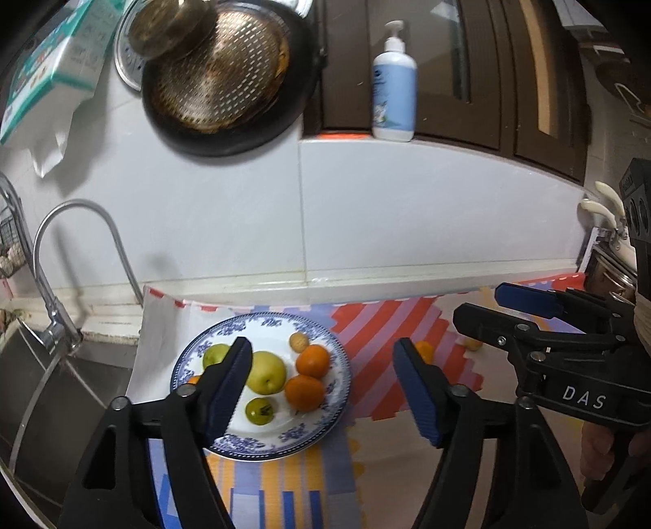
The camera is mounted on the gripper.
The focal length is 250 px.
[INFO] camera-to-pixel (273,295) distance: 14.8 in
[INFO] pixel (293,437) camera depth: 8.1 in
[INFO] depth of pixel (522,270): 15.7 in
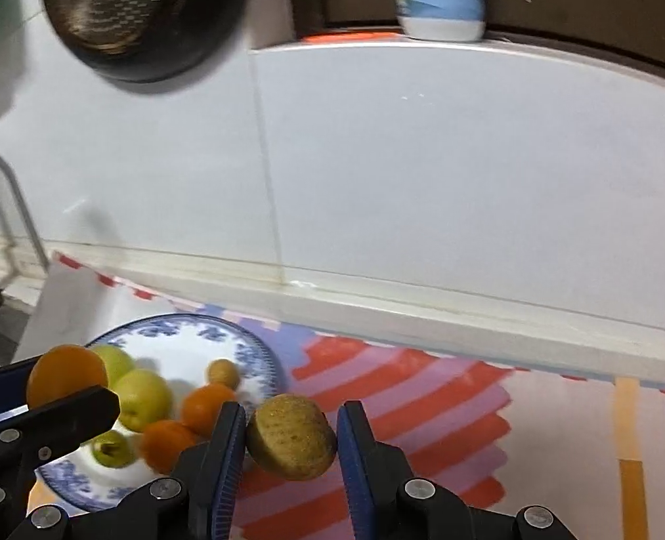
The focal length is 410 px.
[INFO] camera-to-pixel (81,285) distance: 14.5 in
[INFO] pixel (382,436) camera depth: 10.8 in
[INFO] depth of pixel (274,464): 4.2 in
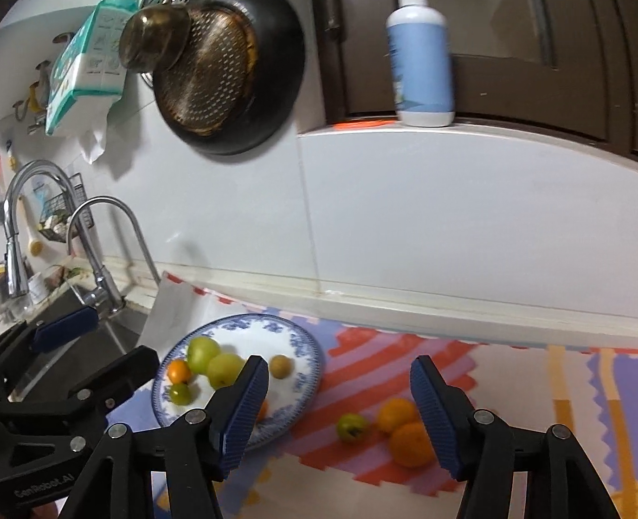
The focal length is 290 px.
[INFO] camera-to-pixel (514,305) distance: 11.0 in
[INFO] pixel (378,367) camera depth: 12.3 in
[INFO] depth of pixel (517,122): 9.6 in
